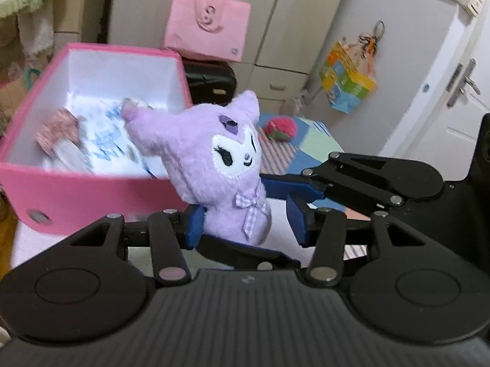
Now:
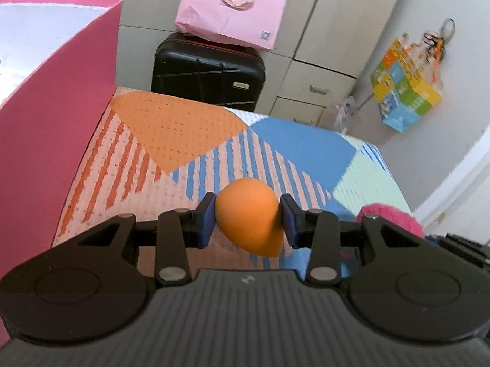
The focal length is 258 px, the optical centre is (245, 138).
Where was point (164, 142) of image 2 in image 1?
hidden
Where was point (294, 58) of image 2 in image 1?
[256, 64]
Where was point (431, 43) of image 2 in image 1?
[366, 42]
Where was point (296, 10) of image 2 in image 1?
[255, 26]
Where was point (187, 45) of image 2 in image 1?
hidden
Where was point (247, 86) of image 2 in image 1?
[224, 92]
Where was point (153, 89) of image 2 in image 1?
hidden
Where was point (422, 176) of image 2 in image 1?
[368, 144]
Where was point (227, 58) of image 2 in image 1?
[206, 71]
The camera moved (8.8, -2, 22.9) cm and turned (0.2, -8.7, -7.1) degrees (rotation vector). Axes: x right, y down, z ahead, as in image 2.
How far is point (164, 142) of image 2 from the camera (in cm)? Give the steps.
Same point in image 1: hidden, so can't triangulate
Estimated depth ≈ 24.1 cm
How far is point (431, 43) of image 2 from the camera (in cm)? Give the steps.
Same point in image 1: (366, 42)
Lens distortion: too large to triangulate
Estimated depth ≈ 63.2 cm
